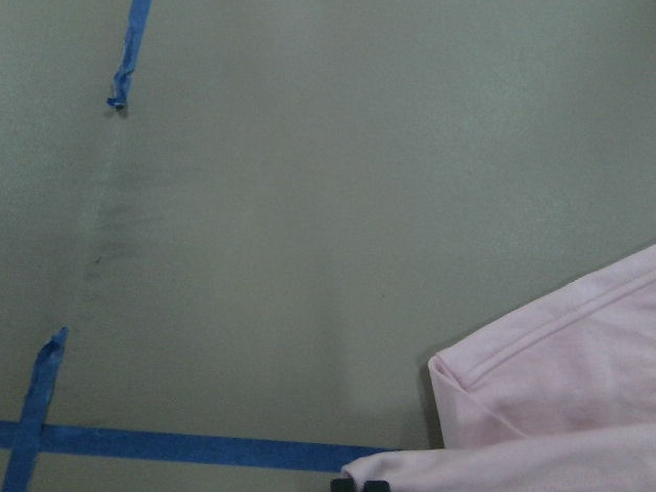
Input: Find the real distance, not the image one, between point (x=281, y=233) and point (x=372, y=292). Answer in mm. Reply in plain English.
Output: Going straight from point (x=281, y=233) to point (x=372, y=292) covers 49 millimetres.
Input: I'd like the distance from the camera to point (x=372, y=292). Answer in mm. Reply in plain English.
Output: From where the picture was taken, point (x=372, y=292) is about 212 millimetres away.
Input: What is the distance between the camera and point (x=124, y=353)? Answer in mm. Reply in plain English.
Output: The depth of point (x=124, y=353) is 197 millimetres.
